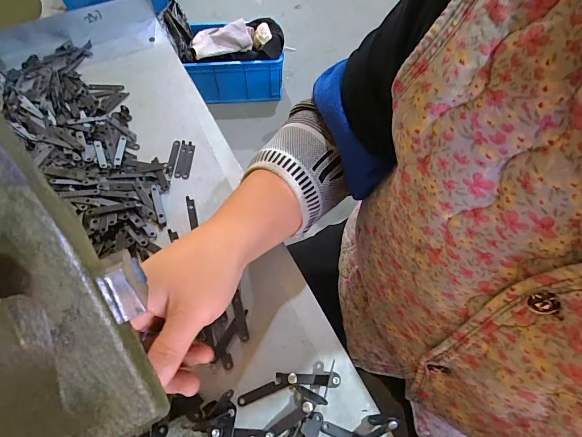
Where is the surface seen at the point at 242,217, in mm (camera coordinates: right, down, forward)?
(-36, -1, 251)

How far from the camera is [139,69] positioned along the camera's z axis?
0.489 meters

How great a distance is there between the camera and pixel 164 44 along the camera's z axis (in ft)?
1.717

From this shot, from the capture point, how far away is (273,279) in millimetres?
333

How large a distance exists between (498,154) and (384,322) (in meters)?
0.190

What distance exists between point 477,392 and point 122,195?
1.236 ft

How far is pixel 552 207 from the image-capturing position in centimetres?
18.2

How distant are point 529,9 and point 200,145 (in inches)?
13.44

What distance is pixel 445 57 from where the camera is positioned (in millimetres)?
194

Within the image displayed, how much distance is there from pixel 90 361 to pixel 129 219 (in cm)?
26.3

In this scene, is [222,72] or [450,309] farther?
[222,72]

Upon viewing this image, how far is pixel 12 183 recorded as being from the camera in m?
0.091

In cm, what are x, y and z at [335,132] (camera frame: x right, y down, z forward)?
(4.2, -8.2, 31.9)

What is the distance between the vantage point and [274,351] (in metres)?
0.302

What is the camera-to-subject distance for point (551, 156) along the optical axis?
0.581ft

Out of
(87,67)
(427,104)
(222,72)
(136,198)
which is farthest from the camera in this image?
(222,72)

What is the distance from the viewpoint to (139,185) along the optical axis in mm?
380

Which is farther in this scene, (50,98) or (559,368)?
(50,98)

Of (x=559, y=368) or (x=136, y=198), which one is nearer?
(x=559, y=368)

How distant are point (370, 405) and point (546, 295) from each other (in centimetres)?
16.5

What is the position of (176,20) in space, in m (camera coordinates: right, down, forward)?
(-0.512, -0.882, 1.505)

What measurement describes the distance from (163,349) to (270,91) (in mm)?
1492

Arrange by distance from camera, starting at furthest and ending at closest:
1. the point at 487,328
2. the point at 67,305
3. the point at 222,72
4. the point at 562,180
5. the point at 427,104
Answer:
1. the point at 222,72
2. the point at 487,328
3. the point at 427,104
4. the point at 562,180
5. the point at 67,305
